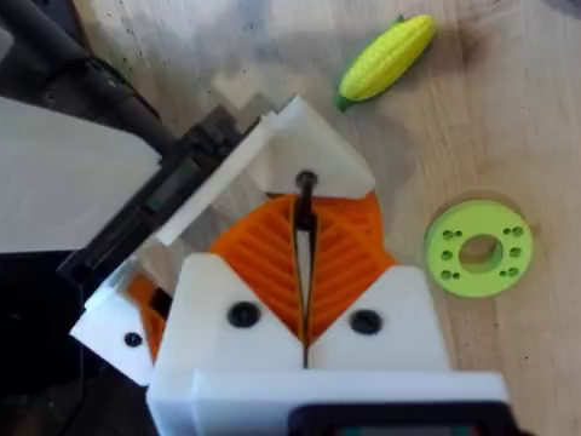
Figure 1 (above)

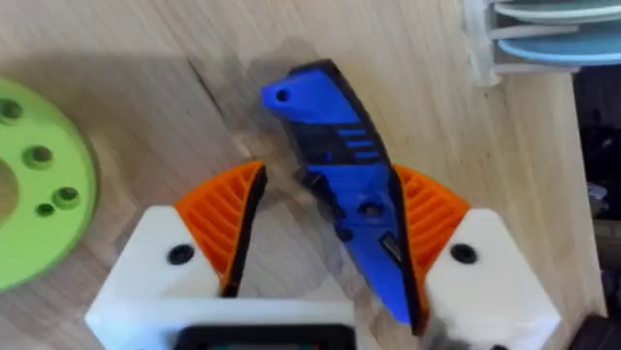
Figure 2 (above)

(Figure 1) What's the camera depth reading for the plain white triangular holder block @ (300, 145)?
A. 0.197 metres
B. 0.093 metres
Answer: A.
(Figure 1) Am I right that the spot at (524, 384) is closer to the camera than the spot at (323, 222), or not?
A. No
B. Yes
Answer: A.
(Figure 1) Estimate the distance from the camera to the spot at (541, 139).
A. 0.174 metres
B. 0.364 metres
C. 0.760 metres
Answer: B.
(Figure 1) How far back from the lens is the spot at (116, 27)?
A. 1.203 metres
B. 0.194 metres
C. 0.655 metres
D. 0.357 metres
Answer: D.
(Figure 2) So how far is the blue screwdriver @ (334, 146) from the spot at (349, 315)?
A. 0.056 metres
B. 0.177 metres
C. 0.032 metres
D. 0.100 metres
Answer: D.
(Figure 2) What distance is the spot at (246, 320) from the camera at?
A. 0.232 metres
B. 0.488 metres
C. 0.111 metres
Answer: C.
